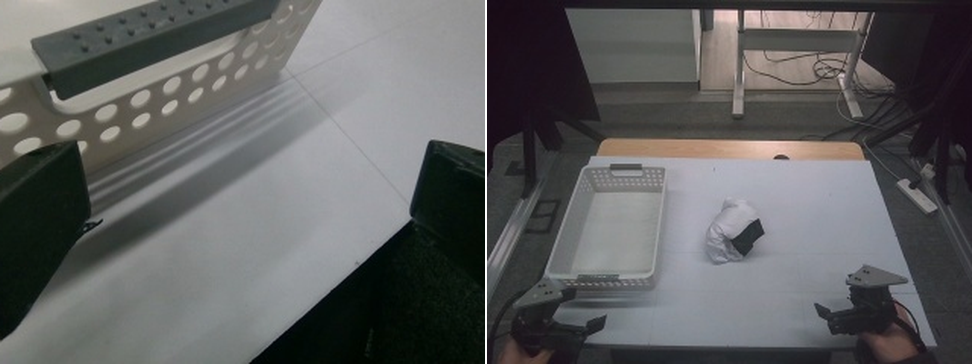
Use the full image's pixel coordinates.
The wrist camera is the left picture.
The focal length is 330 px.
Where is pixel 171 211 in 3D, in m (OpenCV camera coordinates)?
(-0.033, 0.014, 0.153)

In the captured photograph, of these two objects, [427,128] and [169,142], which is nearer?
[169,142]

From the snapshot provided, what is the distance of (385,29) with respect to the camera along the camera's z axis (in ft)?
0.82

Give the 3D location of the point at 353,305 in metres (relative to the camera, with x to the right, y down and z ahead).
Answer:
(0.051, 0.057, 0.153)

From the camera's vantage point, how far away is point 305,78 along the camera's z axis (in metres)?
0.21

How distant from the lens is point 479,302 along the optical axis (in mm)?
167

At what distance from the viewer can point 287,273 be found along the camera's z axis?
0.15 metres

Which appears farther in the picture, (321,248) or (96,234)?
(321,248)

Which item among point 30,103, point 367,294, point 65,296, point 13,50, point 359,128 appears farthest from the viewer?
point 359,128

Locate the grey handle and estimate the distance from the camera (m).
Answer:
(147, 36), 0.085 m

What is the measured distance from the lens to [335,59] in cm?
22.4

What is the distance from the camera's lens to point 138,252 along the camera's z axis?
0.466 feet

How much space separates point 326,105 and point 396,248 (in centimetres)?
9.1

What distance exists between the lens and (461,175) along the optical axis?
75mm

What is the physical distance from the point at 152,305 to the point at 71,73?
0.313 feet

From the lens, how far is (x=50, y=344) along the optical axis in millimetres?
120

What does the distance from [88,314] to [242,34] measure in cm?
13.2

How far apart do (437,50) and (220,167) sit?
20.1 cm
